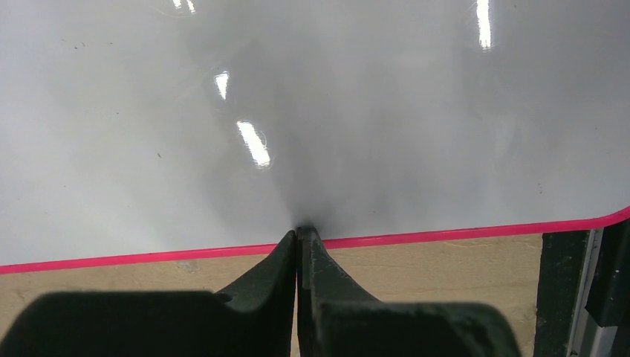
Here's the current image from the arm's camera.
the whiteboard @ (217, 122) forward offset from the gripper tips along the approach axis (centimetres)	2
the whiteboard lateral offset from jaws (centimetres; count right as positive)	-3
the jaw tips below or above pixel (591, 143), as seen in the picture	below
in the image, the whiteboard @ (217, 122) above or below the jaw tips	above
